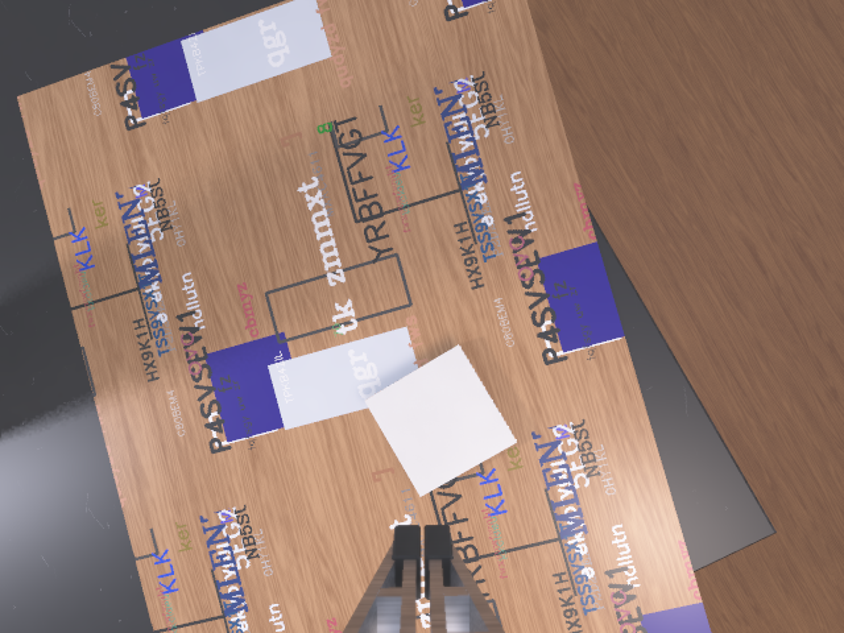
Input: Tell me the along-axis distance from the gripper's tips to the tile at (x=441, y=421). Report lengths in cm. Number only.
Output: 20.1
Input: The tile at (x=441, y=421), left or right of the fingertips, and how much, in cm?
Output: right by 1.4
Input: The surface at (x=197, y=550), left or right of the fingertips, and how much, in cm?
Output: left by 16.3
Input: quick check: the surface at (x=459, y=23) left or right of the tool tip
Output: right
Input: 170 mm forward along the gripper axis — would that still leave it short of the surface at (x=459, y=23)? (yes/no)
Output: yes
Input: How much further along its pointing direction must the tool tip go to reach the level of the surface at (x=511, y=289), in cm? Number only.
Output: 21.5
